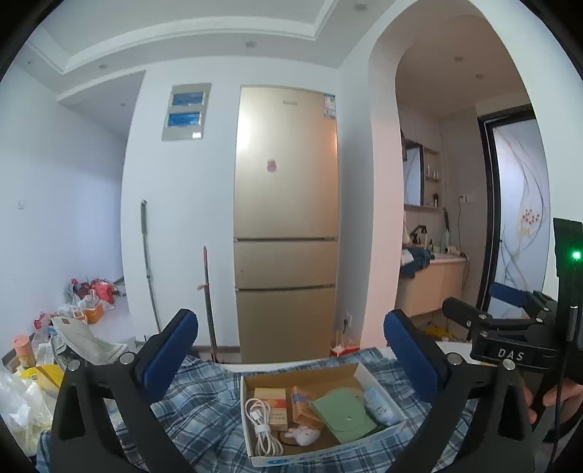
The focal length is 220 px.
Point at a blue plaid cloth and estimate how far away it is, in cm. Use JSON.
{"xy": [199, 413], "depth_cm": 26.5}
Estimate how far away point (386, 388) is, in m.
0.362
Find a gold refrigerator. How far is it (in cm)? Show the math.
Pixel: (286, 168)
Opposite edges: (234, 224), (337, 224)
Size in pixels = 337 − 234 = 103 px
Actual size ≈ 51.7 cm
Depth = focal length × actual size ÷ size in pixels = 220 × 51.7 ÷ 103 = 110.4 cm
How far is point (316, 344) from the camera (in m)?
1.188
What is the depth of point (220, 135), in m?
1.417
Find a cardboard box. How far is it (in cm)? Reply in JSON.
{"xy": [319, 381], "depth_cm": 38.7}
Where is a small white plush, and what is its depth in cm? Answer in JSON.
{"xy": [304, 436], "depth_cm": 23.5}
